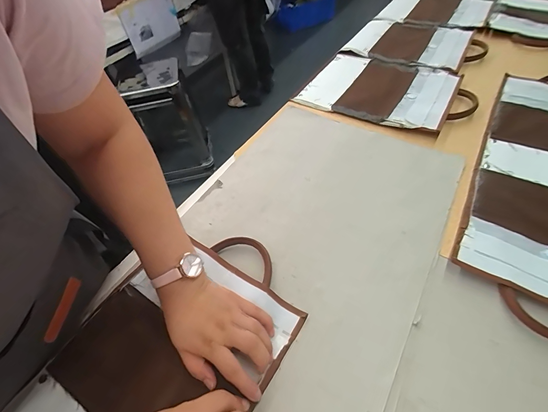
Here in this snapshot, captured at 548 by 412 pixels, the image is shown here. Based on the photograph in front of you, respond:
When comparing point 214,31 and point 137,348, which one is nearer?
point 137,348

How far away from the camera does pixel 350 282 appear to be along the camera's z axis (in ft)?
1.35

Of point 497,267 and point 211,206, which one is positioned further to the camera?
point 211,206

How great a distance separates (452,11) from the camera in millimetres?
940

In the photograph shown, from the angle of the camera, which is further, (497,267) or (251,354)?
(497,267)

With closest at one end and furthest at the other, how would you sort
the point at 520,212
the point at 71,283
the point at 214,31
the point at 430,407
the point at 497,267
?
the point at 430,407
the point at 71,283
the point at 497,267
the point at 520,212
the point at 214,31

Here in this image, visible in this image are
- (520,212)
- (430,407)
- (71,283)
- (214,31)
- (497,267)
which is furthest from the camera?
(214,31)

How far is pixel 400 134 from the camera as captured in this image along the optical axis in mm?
594

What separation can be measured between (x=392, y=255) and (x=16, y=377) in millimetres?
485

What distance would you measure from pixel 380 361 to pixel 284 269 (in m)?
0.16

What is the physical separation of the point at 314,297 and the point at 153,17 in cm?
157.5

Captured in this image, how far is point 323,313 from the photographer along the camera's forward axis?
0.38m

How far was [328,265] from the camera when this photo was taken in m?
0.43

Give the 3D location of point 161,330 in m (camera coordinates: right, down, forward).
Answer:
(-0.139, 0.154, 0.375)

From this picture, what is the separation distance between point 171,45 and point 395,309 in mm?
1899

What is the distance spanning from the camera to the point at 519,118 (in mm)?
593

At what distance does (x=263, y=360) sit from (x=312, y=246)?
0.18m

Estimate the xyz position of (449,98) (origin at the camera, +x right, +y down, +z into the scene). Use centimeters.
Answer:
(37.2, -22.9, 64.6)

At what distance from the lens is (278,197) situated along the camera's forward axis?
0.52m

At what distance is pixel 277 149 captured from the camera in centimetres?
59.0

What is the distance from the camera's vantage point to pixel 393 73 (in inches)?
28.94

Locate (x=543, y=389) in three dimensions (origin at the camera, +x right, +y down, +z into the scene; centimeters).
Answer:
(28.1, 19.1, 31.7)

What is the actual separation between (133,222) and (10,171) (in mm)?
146
